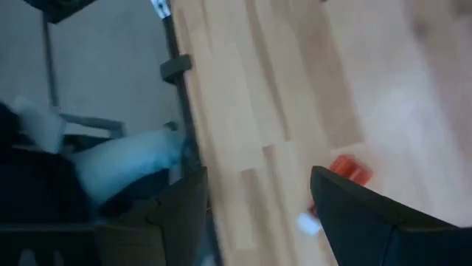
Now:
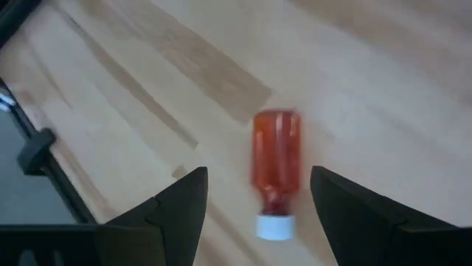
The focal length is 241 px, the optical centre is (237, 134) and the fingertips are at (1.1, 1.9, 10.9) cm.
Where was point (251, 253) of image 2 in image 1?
[288, 234]
